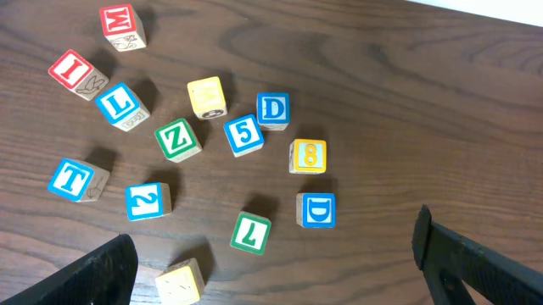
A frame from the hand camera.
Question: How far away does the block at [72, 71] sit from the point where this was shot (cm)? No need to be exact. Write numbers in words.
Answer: Twenty-five centimetres.

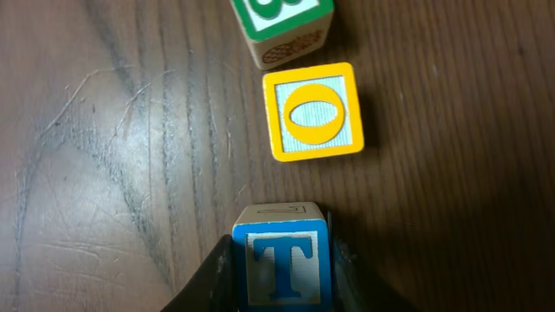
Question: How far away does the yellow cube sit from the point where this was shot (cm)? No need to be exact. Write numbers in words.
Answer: Nine centimetres.

